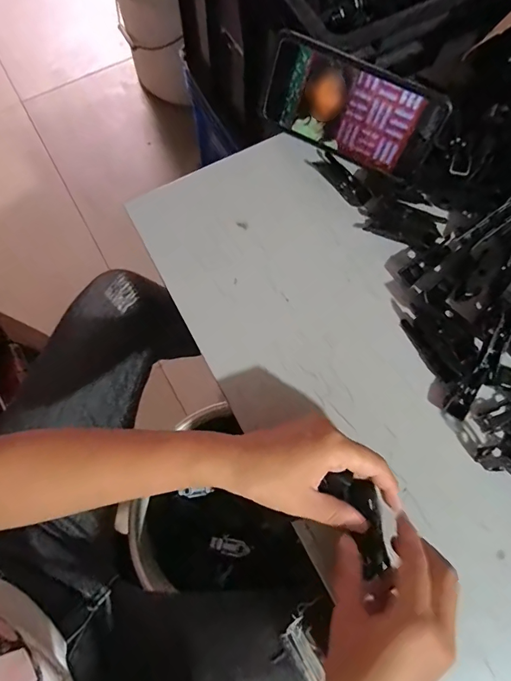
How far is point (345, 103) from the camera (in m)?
0.38
